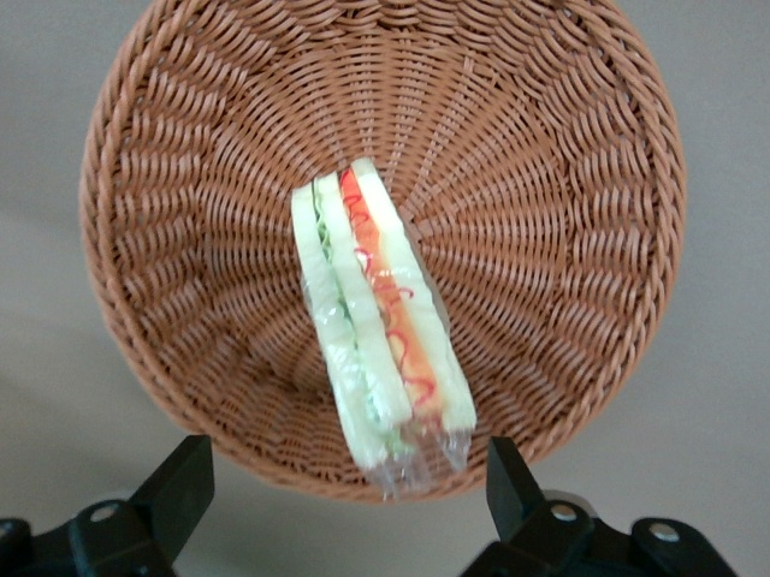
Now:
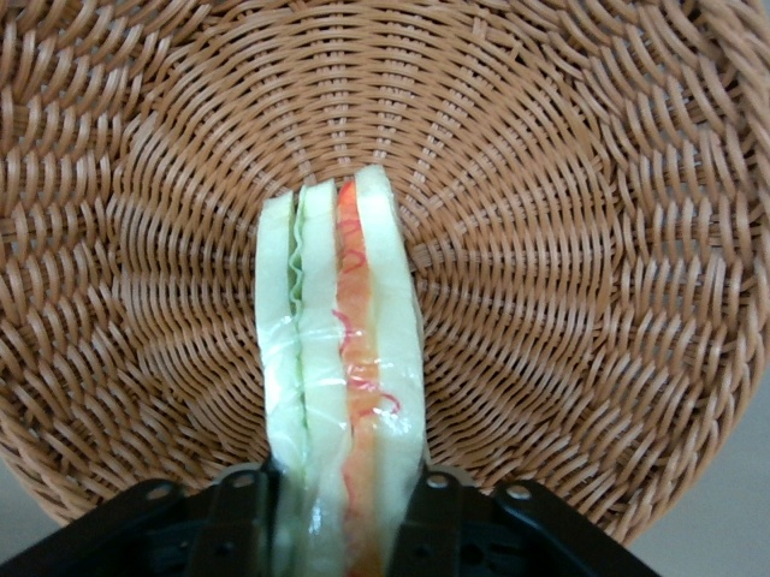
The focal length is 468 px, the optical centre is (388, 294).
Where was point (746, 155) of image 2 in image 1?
[648, 157]
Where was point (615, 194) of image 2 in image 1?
[568, 184]
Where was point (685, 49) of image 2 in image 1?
[606, 85]
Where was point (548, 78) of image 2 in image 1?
[518, 100]
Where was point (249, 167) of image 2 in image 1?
[303, 163]
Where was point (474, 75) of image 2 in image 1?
[465, 97]
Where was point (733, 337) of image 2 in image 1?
[643, 284]
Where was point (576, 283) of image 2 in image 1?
[540, 249]
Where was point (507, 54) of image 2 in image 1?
[488, 82]
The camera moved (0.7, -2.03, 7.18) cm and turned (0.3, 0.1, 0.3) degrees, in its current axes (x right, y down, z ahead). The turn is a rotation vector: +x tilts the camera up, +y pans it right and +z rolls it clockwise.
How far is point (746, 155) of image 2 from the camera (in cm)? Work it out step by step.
Match in image 1: (648, 157)
Lens distortion: small
With the camera's turn undone = (648, 157) rotated by (-0.3, -0.1, -0.3) degrees = (646, 158)
Shift in x = 646 - 746 = -100 px
Pixels from centre = 646 - 388 = 258 px
Depth = (focal length · move right - pixels from centre · move ahead) / shift = (468 · 0.7 - 258 · 7.18) / (-100) = (327.6 - 1852.44) / (-100) = -1524.84 / (-100) = 15.2 cm
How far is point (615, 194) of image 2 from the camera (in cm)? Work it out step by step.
Match in image 1: (568, 184)
Lens distortion: small
With the camera's turn undone = (568, 184) rotated by (-0.3, -0.1, -0.3) degrees = (566, 186)
Shift in x = 566 - 615 = -49 px
Pixels from centre = 566 - 388 = 178 px
Depth = (focal length · move right - pixels from centre · move ahead) / shift = (468 · 0.7 - 178 · 7.18) / (-49) = (327.6 - 1278.04) / (-49) = -950.44 / (-49) = 19.4 cm
